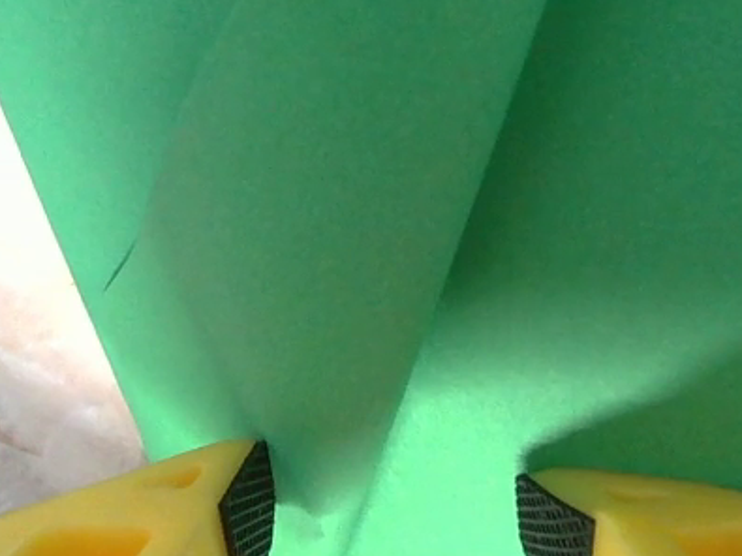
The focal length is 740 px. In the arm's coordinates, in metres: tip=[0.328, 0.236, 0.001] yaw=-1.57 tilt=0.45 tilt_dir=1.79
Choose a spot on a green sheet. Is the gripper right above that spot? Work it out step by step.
Green sheet: at (442, 113)
Where the gripper would land: (422, 464)
Error right in the image: about 0.002 m
Error up in the image: about 0.049 m
Image right, in the arm's axes = (cos(yaw), sin(yaw)) = (cos(-1.57), sin(-1.57)) = (0.001, -1.000)
Image up, in the arm's axes = (-sin(yaw), cos(yaw)) = (1.000, 0.001)
Move = error right * image right + error up * image up = 0.002 * (0.001, -1.000) + 0.049 * (1.000, 0.001) = (0.049, -0.002) m
Goal = tip + move = (0.328, 0.236) + (0.049, -0.002) = (0.377, 0.234) m
Distance to move = sqrt(0.049^2 + (-0.002)^2) = 0.049 m
Lined up (within 0.02 m)? 0.049 >= 0.02, so no
